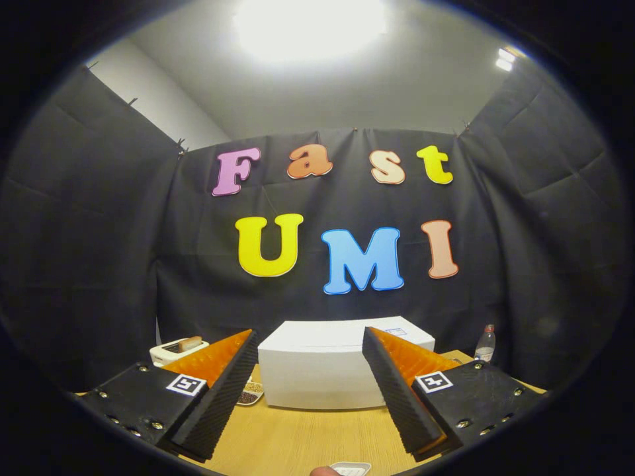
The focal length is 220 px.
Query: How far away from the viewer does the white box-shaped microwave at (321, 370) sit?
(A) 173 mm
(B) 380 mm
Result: (B) 380 mm
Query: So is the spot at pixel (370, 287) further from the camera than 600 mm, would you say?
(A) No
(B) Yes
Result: (B) Yes
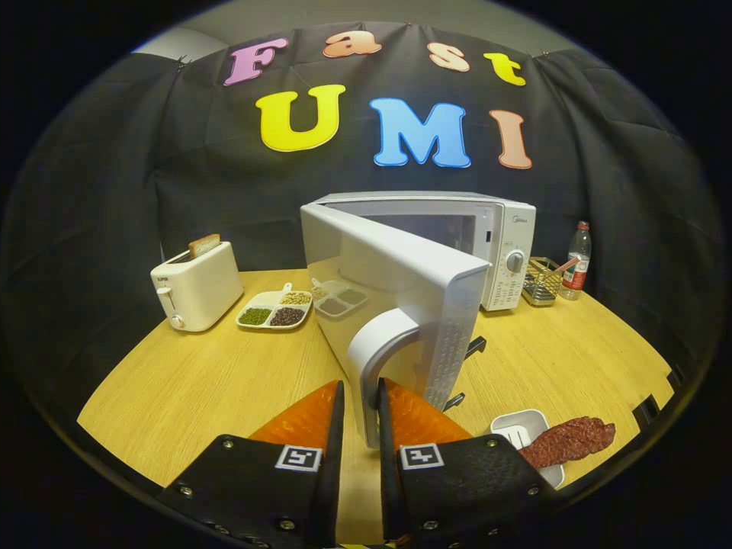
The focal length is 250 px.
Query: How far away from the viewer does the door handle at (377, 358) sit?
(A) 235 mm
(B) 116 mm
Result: (B) 116 mm
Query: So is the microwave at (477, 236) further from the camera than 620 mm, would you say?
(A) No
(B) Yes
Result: (A) No
